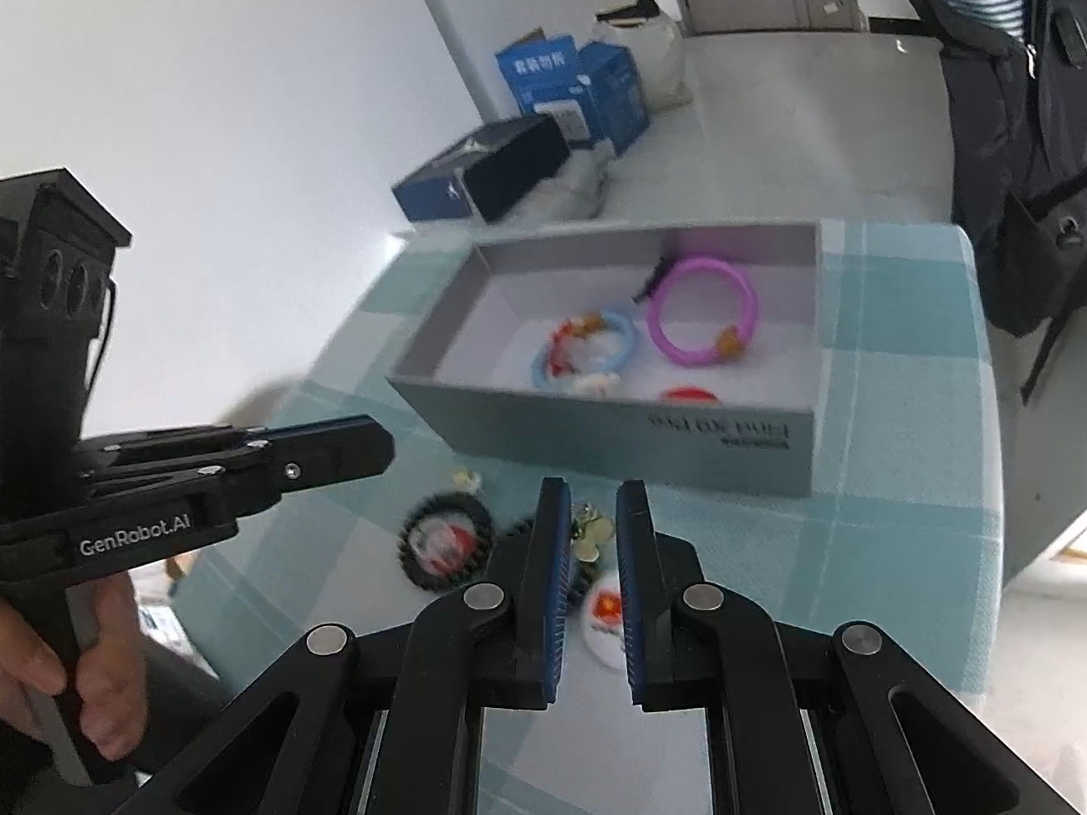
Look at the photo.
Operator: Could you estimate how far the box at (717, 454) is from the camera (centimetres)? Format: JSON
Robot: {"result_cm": 17.7}
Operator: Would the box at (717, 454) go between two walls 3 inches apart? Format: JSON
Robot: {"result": false}
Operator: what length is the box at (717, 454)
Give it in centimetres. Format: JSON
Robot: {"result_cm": 19.2}
